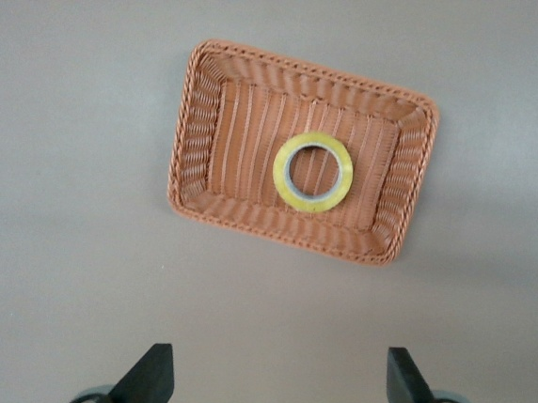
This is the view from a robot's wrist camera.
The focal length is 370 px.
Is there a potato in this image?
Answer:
nope
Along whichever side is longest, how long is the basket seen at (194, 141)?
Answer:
I make the basket seen at (194, 141) about 0.347 metres.
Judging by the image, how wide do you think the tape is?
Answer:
About 0.115 metres.
